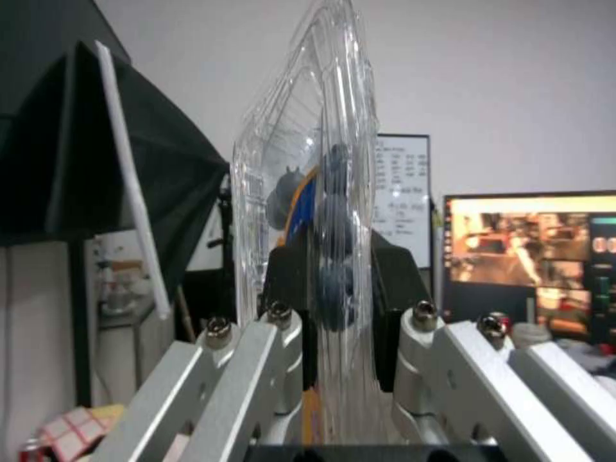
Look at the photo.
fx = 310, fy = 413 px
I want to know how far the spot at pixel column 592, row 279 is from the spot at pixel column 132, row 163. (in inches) Roughly 58.4 inches in a straight line.
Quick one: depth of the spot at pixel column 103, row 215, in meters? Somewhere near 0.963 meters.
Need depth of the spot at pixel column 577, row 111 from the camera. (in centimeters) Roughly 260.2 centimeters from the viewpoint.
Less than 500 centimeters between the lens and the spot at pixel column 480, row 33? Yep
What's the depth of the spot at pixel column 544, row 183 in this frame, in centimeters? The camera is 260.8 centimeters from the spot at pixel column 544, row 183.
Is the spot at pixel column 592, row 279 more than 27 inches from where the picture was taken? Yep
